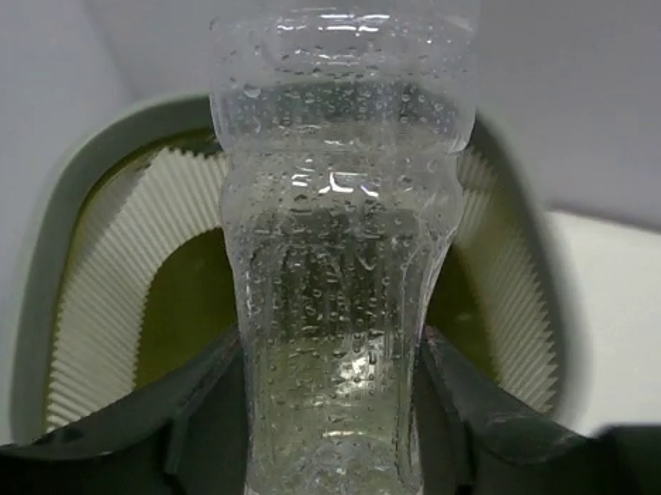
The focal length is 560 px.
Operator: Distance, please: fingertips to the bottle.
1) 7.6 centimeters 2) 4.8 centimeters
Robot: 1) 7.6 centimeters
